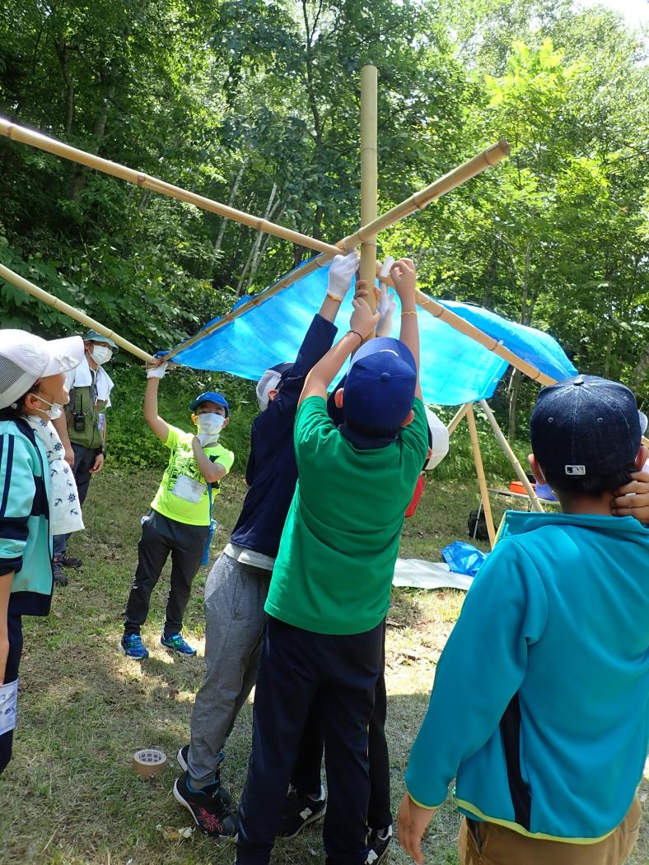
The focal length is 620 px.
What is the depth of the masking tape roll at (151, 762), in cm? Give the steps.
Edge pixels: (132, 762), (166, 762)
Actual span ≈ 15.1 cm
Span in the image = 166 - 132 = 34 px
Depth = focal length · actual span / span in the image = 620 · 15.1 / 34 = 275.4 cm
